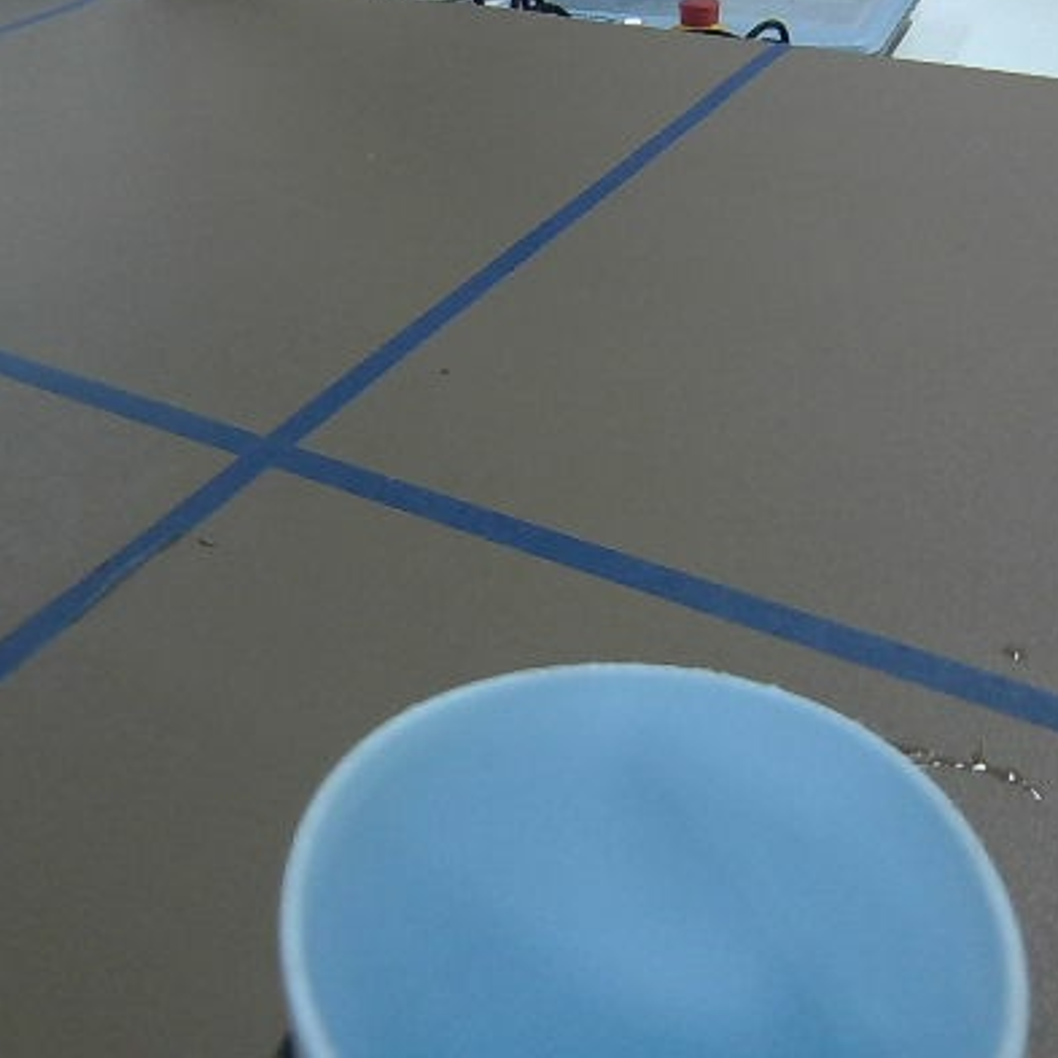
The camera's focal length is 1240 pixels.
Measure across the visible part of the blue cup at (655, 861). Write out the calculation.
Physical size ≈ 7.8 cm
Opposite edges: (289, 861), (989, 861)
Apparent size = 989 - 289 = 700 px
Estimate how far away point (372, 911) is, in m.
0.144
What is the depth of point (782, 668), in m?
0.262
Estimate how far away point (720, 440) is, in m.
0.335
